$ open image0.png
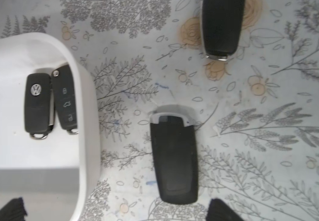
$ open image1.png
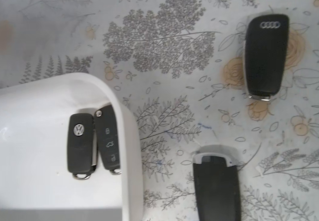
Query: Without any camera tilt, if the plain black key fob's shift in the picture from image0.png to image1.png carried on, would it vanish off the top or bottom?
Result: bottom
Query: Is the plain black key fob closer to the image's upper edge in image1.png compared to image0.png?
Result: no
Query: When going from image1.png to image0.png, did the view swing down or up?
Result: down
